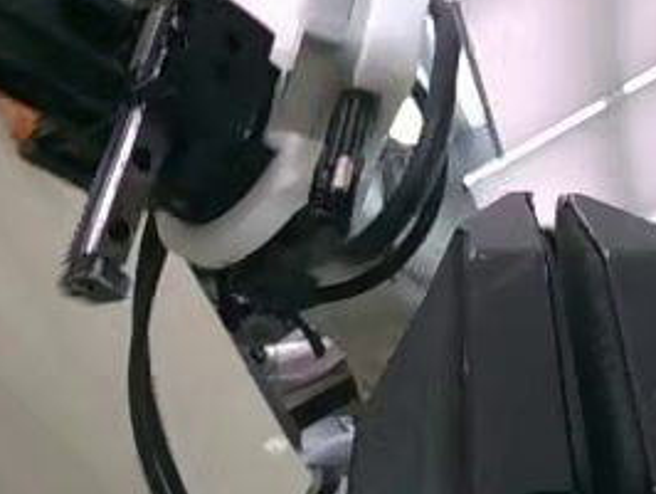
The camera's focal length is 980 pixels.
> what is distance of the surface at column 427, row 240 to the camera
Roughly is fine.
0.26 meters
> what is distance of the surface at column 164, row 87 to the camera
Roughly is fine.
0.22 meters
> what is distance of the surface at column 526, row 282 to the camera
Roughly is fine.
0.07 meters
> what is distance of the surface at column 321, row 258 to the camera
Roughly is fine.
0.25 meters
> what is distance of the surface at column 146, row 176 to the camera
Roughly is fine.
0.22 meters
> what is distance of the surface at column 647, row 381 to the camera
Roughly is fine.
0.07 meters
